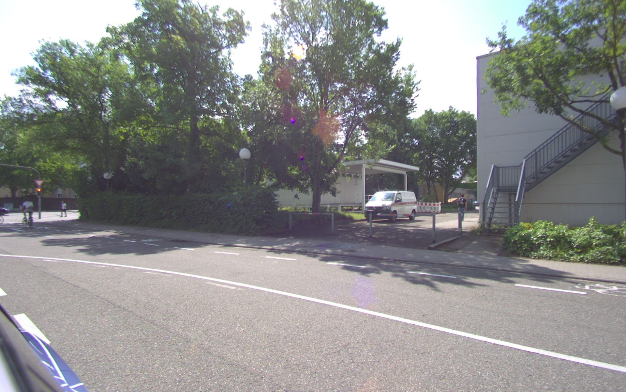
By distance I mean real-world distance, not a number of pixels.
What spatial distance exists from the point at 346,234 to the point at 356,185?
2524 cm

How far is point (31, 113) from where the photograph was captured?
2586 centimetres

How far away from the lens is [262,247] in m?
10.9

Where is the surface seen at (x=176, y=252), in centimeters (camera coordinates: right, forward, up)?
(-419, 1034, -176)

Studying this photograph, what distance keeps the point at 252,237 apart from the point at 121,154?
818 inches

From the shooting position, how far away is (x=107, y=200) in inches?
954

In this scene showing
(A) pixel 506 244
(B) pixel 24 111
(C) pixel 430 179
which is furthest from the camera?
(C) pixel 430 179

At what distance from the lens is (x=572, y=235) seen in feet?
27.2

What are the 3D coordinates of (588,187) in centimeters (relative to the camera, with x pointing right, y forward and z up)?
(1102, 1276, 26)

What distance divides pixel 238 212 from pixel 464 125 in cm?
3697

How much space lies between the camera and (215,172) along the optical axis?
805 inches

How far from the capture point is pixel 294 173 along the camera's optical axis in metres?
22.9

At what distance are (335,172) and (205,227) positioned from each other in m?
8.50

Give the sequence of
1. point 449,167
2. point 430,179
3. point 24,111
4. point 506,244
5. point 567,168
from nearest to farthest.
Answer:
point 506,244 < point 567,168 < point 24,111 < point 449,167 < point 430,179

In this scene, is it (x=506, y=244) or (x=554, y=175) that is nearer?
(x=506, y=244)

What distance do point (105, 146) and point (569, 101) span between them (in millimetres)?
28808

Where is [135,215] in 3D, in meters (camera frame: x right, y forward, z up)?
(-11.20, 21.11, -1.32)

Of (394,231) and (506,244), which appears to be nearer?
(506,244)

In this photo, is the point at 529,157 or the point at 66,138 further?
the point at 66,138

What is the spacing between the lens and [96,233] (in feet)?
58.7

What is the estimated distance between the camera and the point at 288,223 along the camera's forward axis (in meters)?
15.5

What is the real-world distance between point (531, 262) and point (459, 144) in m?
36.8

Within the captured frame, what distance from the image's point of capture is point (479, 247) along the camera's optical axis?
989cm
